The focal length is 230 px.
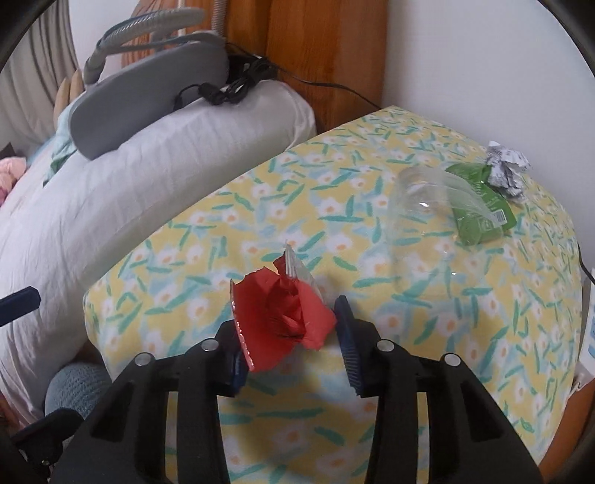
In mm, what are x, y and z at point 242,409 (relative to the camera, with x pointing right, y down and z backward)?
(-28, 86, -95)

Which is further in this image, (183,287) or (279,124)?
(279,124)

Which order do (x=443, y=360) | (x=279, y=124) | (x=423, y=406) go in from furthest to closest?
(x=279, y=124), (x=423, y=406), (x=443, y=360)

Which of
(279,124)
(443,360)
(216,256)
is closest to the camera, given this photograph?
(443,360)

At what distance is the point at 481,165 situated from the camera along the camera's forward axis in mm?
164

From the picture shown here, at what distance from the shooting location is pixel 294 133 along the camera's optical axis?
26.8 centimetres

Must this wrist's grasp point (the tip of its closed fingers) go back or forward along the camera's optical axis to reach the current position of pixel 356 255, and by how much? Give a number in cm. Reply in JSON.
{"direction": "forward", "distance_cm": 2.1}

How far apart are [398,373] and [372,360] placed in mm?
12

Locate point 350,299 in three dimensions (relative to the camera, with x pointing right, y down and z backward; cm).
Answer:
(3.2, 3.2, -13.2)

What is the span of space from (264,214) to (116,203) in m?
0.14

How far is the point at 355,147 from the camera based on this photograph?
0.23 m

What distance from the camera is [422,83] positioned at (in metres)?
0.28

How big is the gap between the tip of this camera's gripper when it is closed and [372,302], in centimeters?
4.5

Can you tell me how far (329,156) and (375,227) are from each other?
97 mm

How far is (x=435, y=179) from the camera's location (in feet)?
0.34

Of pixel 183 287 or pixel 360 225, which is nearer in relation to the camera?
pixel 183 287

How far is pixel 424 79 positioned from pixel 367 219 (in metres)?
0.33

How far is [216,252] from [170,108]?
24.3cm

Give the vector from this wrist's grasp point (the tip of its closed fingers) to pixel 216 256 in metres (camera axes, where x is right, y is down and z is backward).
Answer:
(-0.057, -0.029, -0.024)

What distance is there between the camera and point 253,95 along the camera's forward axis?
235 mm

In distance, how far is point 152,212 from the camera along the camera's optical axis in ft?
0.59

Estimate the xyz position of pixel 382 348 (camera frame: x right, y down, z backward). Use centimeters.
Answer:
(3.1, 3.7, -7.3)

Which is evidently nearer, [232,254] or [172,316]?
[172,316]

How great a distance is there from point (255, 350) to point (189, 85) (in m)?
0.34

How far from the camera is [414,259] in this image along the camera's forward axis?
14.6cm

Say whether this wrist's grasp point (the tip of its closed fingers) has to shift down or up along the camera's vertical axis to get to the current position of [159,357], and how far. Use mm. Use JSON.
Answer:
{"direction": "down", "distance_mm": 32}

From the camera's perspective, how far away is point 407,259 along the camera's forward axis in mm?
146
